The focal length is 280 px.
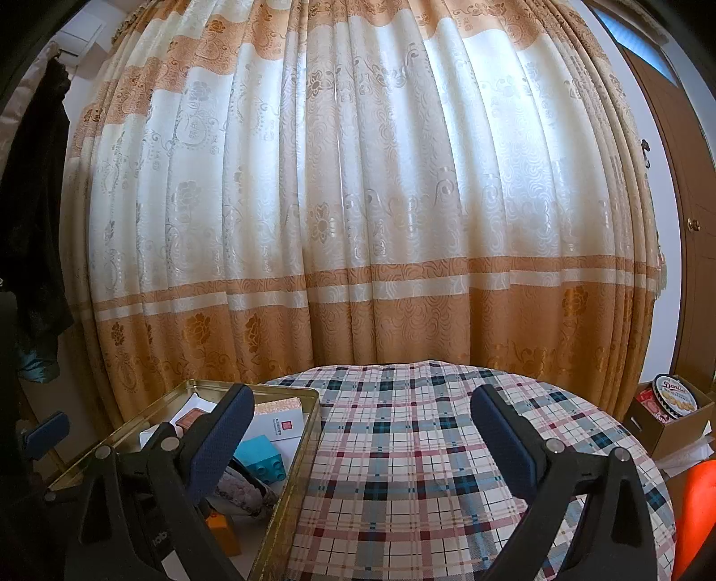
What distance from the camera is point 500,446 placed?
0.245ft

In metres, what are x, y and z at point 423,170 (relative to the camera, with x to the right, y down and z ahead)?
(0.117, -0.259, 0.462)

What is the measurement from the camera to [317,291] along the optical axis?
0.557 m

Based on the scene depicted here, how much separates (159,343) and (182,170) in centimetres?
47.4

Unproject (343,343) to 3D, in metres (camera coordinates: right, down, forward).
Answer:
(-0.035, 0.070, 0.553)

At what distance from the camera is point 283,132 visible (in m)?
0.478

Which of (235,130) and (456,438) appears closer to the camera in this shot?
(456,438)

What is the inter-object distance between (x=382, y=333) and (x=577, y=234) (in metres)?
0.551

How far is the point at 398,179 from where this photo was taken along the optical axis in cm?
48.2

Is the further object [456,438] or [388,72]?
[388,72]

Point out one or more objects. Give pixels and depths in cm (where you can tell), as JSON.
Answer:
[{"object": "plaid tablecloth", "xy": [402, 446], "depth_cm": 27.2}, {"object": "tray", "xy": [309, 429], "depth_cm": 24.6}, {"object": "brown door", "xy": [684, 178]}, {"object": "biscuit tin", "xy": [675, 393]}]

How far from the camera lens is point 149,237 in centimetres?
57.3

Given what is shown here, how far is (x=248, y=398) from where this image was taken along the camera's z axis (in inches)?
3.88

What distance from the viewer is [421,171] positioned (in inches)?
18.34

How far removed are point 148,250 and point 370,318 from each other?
62.8 centimetres

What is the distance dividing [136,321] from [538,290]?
3.710 feet

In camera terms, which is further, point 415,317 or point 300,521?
point 415,317

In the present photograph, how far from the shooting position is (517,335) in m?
0.573
